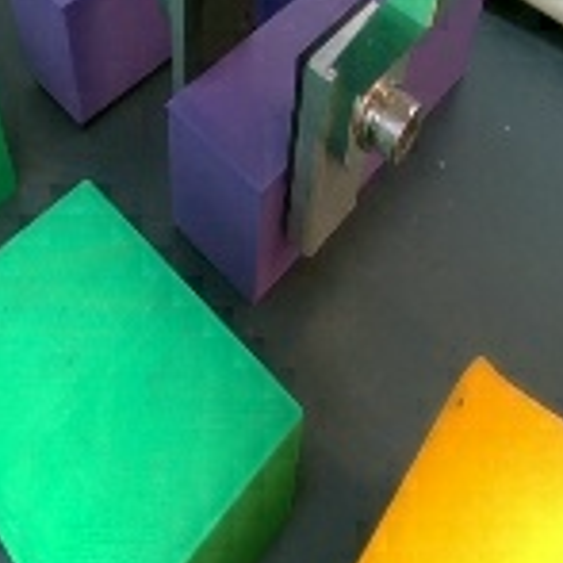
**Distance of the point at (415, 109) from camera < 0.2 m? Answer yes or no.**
Yes.

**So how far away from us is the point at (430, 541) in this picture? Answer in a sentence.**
Measured from the camera, the point at (430, 541) is 0.083 m away.

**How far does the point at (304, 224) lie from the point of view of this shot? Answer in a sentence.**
From the lens, the point at (304, 224) is about 0.136 m away.

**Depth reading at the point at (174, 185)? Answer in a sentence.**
The photo places the point at (174, 185) at a depth of 0.155 m.

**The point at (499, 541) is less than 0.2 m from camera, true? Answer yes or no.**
Yes.

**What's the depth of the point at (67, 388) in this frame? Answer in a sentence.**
The distance from the camera to the point at (67, 388) is 0.098 m.

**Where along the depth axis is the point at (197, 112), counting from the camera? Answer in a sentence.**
The photo places the point at (197, 112) at a depth of 0.142 m.

